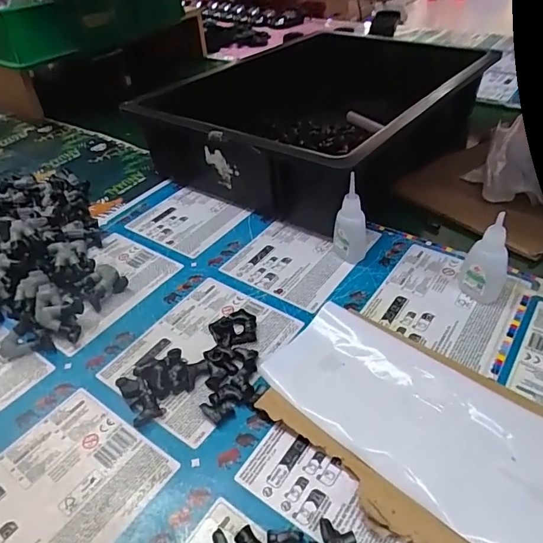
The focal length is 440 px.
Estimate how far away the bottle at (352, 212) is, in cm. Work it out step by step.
Endpoints: (351, 171), (351, 264)
Actual span ≈ 8.5 cm
Span in the image = 264 - 171 = 93 px
Depth = focal length · actual span / span in the image = 440 · 8.5 / 93 = 40.2 cm
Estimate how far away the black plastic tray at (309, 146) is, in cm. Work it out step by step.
Endpoints: (163, 175), (499, 54)
Actual span ≈ 47.1 cm
Span in the image = √((499 - 163)² + (175 - 54)²) = 357 px
Depth = focal length · actual span / span in the image = 440 · 47.1 / 357 = 58.1 cm
